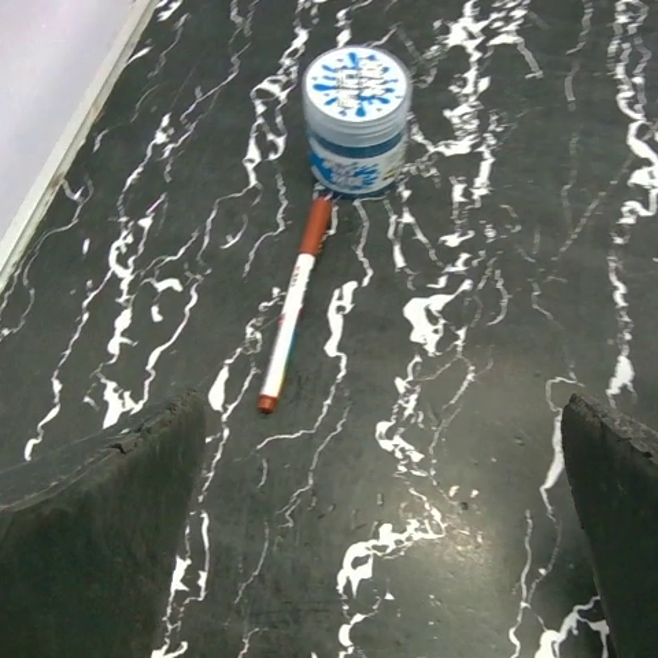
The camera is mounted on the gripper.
For this frame, decide whether the end effector is aligned with the small blue-and-white jar to within 1.2 inches. No
Along the tool's pointing axis, how far past the tip is the marker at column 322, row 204? Give it in inches. Digits only. 9.0
The marker is on the left or the right of the end effector? left
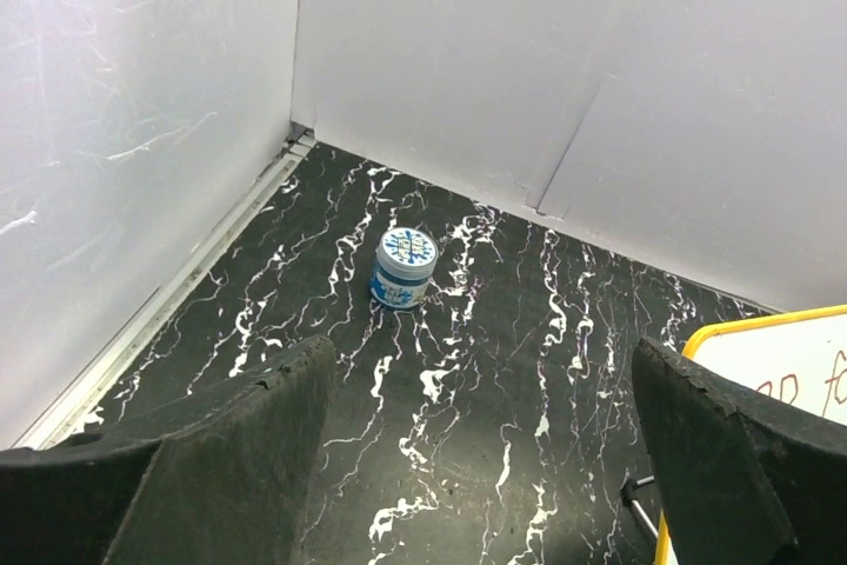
Along the tool's pointing axis, how far past the tip is the board at column 826, row 358? Give it in inches. Digits only. 5.3
The board at column 826, row 358 is on the left or the right of the end effector? right
